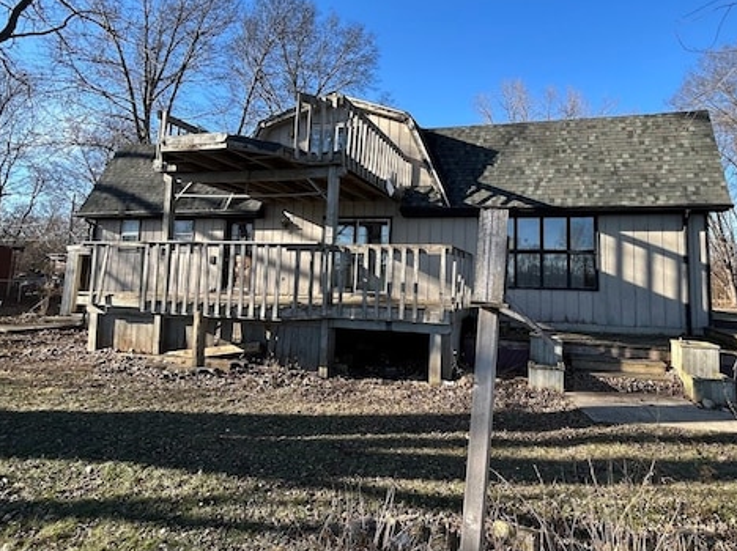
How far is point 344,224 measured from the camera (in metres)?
12.9

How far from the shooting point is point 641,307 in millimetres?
10172

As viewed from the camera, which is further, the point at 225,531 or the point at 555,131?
the point at 555,131

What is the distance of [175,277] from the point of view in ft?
30.6

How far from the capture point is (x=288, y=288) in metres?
12.5

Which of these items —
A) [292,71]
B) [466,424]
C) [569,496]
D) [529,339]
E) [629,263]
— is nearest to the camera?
[569,496]

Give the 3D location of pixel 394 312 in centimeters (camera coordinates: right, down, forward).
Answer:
(47, 61, 872)

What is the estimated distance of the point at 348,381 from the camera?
27.6ft

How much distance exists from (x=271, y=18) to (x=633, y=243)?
25247 mm

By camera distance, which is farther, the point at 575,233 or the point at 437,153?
the point at 437,153

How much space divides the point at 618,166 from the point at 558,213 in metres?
1.86

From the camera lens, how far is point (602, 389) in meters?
7.63

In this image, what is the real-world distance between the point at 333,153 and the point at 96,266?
203 inches

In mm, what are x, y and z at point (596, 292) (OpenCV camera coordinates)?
(4987, 349, 10570)

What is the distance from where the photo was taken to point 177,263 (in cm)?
939

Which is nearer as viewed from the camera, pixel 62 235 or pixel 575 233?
pixel 575 233

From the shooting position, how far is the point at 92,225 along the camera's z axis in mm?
16788

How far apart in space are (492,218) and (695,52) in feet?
6.59

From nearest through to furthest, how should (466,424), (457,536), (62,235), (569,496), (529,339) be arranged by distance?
(457,536) → (569,496) → (466,424) → (529,339) → (62,235)

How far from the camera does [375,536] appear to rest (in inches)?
123

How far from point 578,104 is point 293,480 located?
3193cm

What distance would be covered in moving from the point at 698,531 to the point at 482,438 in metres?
1.82

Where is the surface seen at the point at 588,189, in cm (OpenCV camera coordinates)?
(496, -194, 1074)
